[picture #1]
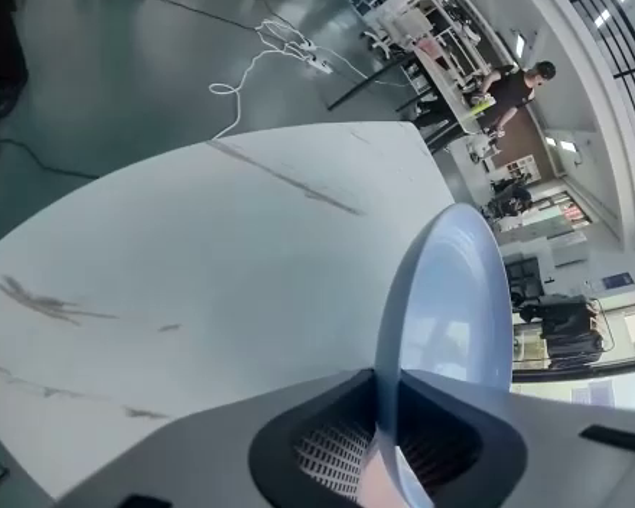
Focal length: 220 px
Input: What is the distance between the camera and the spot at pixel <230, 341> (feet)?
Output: 0.5
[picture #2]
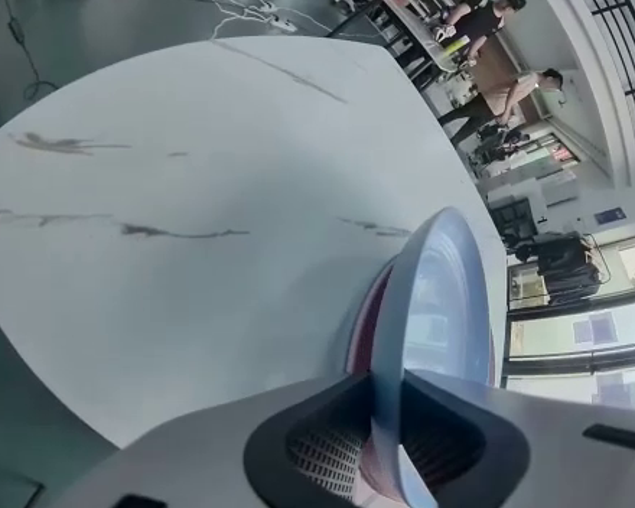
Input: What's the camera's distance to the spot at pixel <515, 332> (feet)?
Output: 6.6
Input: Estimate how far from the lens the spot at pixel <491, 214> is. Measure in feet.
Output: 10.4
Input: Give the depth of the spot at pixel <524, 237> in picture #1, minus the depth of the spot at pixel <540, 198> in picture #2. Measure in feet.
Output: 2.0
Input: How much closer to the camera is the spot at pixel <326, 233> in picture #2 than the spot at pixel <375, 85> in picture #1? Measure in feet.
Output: 6.3
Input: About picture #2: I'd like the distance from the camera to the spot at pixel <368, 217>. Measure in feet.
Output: 0.7
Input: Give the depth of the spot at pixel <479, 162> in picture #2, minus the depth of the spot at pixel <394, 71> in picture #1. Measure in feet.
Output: 4.1
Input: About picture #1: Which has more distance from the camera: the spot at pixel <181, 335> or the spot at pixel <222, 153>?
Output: spot at pixel <222, 153>
